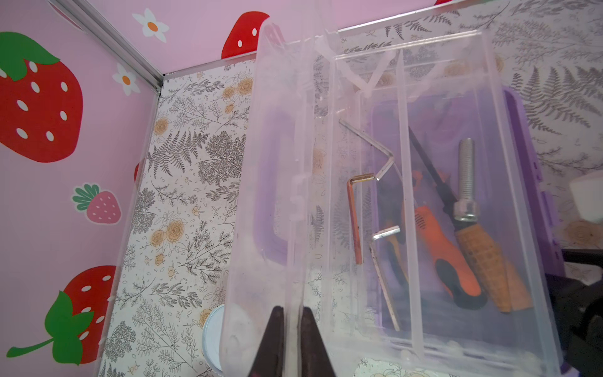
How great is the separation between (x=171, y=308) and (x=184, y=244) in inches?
3.95

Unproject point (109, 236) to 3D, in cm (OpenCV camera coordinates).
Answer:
(-39.6, 7.7, 45.6)

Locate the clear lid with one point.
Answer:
(261, 195)

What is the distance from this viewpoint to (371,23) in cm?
39.5

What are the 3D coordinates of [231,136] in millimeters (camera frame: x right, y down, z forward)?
(-121, -114, 419)

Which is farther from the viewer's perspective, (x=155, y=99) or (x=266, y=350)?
(x=155, y=99)

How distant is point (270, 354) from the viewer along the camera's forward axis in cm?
6.7

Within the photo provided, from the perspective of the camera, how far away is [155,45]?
480 mm

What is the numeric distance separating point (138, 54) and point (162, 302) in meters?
0.522

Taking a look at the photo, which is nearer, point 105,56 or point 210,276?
point 210,276

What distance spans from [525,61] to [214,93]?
0.531 m

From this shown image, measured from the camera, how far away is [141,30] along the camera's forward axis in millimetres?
452

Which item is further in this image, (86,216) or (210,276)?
(86,216)

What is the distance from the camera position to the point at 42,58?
366 millimetres

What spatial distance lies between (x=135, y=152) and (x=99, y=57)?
190mm

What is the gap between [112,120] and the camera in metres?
0.470

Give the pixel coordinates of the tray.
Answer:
(329, 195)

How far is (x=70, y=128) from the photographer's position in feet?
1.306

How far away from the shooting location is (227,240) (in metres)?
0.363
